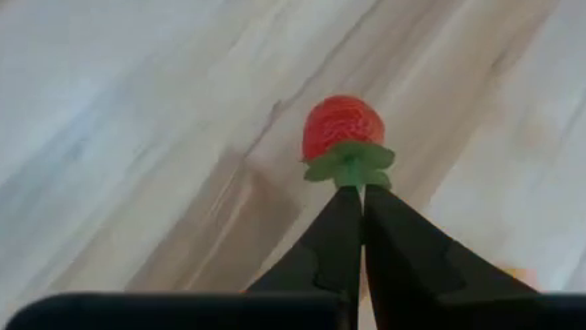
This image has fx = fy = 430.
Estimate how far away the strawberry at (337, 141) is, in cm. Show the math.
Actual span ≈ 2.5 cm
Opposite edges: (303, 141), (382, 141)
Span in pixels = 382 − 303 = 79 px
Depth = focal length × actual span ÷ span in pixels = 430 × 2.5 ÷ 79 = 13.6 cm
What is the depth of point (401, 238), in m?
0.075
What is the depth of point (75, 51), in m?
0.158
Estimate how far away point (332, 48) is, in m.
0.192
